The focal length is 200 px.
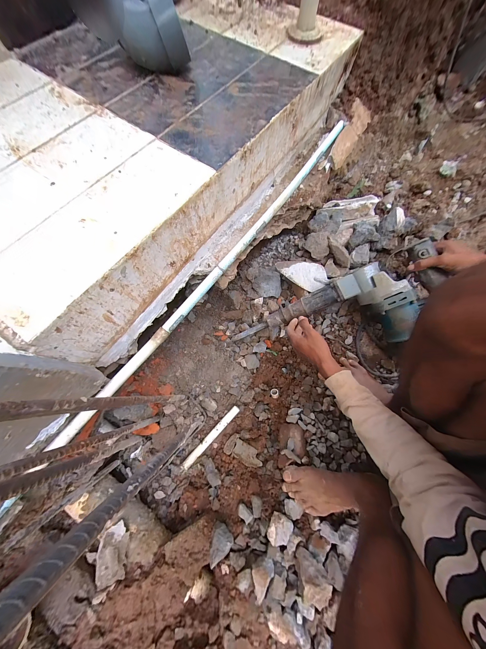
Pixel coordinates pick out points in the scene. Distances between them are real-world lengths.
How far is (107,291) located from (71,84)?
52.8 cm

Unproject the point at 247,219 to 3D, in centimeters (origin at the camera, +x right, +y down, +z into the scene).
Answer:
(1.3, -28.2, 54.8)

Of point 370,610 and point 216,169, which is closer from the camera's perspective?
point 370,610

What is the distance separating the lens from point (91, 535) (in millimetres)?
111

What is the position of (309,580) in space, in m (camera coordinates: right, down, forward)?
(0.123, 0.477, 0.382)

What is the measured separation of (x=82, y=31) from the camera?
522 mm

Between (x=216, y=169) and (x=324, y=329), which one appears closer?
(x=216, y=169)

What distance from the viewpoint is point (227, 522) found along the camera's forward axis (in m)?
0.473

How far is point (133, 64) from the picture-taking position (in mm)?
475

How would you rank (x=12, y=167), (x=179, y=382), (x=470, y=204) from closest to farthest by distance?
(x=12, y=167) → (x=179, y=382) → (x=470, y=204)

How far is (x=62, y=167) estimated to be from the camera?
0.371 m

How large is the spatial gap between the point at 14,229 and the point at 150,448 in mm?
560

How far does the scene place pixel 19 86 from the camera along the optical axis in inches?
17.61

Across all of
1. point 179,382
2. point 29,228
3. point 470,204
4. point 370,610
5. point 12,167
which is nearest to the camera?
point 370,610

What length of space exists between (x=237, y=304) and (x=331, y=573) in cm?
64.4

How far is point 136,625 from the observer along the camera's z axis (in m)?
0.372

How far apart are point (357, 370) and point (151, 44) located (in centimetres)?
85.7

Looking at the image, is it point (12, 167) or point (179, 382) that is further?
point (179, 382)

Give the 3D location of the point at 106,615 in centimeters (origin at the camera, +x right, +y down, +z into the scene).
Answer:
(-24.9, 53.0, 37.3)

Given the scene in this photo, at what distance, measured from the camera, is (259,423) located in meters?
0.594

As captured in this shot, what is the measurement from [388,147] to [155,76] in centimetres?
82.7

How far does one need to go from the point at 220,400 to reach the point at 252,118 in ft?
2.307

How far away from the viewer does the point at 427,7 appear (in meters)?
0.596
